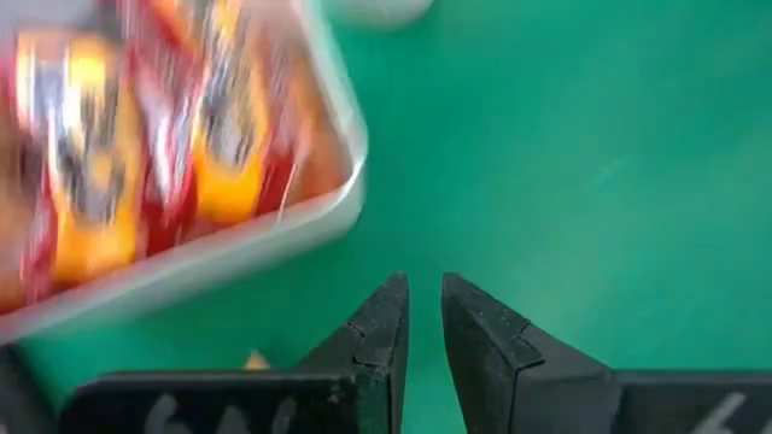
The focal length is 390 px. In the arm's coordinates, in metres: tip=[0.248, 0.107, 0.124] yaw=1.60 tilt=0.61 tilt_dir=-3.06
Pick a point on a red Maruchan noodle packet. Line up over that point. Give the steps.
Red Maruchan noodle packet: at (74, 101)
Where the gripper would land: (415, 309)
Offset right in the image ≈ -0.150 m
Offset up in the image ≈ 0.084 m
Image right, in the arm's axes = (cos(yaw), sin(yaw)) = (cos(1.60), sin(1.60)) = (-0.029, 1.000)
Image up, in the arm's axes = (-sin(yaw), cos(yaw)) = (-1.000, -0.029)
Move = offset right × image right + offset up × image up = -0.150 × (-0.029, 1.000) + 0.084 × (-1.000, -0.029) = (-0.080, -0.152) m
Target = tip + move = (0.248, 0.107) + (-0.080, -0.152) = (0.168, -0.045) m
Distance to move = √((-0.080)² + (-0.152)²) = 0.172 m
Lined up already (within 0.02 m)? 0.172 ≥ 0.02, so no
